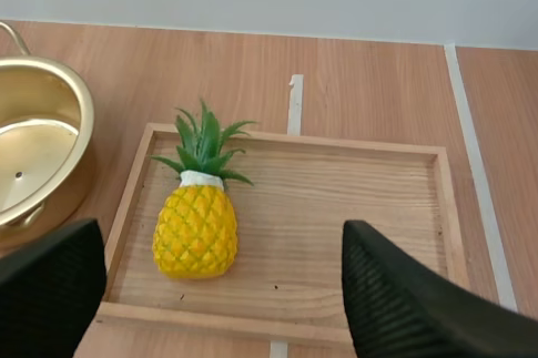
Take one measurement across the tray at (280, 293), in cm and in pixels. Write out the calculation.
Physical size ≈ 15.6 cm
Edge pixels: (280, 338), (296, 137)
Size in the image = √((296 − 280)² + (338 − 137)²) = 202 px
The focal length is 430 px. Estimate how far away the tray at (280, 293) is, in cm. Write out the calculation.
Depth = focal length × physical size / size in the image = 430 × 15.6 / 202 = 33.2 cm
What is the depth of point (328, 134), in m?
0.40
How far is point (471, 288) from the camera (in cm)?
31.5
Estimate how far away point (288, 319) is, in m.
0.30
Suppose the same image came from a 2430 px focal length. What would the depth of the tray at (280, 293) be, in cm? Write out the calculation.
Depth = focal length × physical size / size in the image = 2430 × 15.6 / 202 = 187.7 cm
